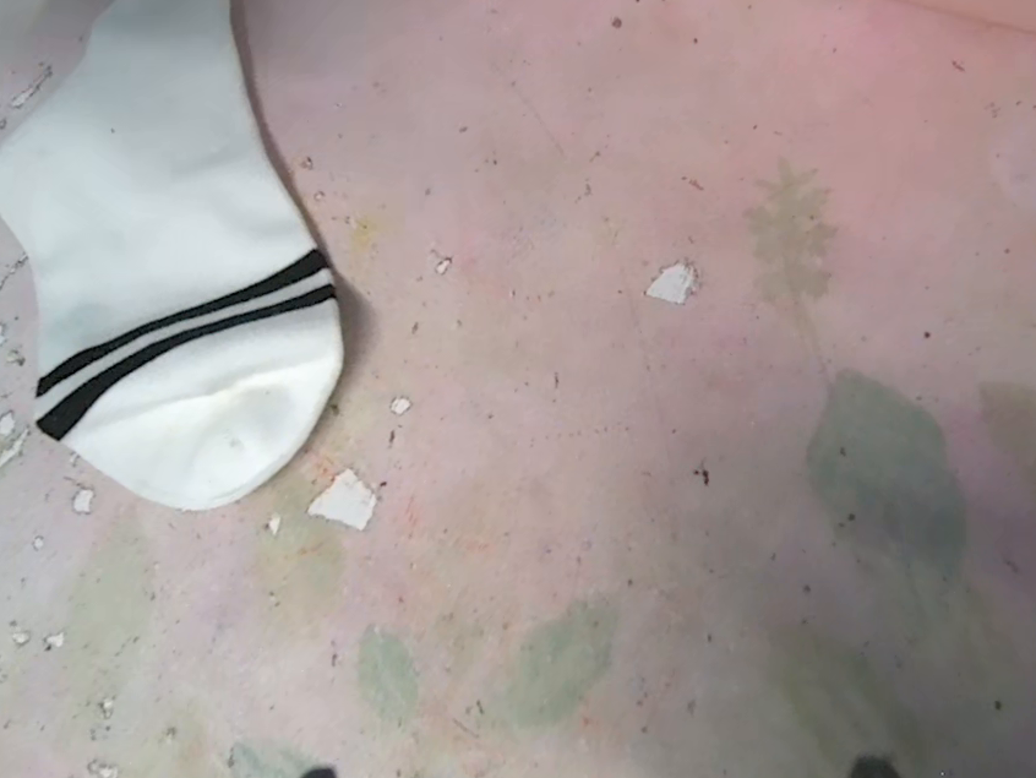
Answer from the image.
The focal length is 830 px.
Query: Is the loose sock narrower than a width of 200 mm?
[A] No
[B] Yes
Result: B
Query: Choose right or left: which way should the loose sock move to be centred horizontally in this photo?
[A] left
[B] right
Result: B
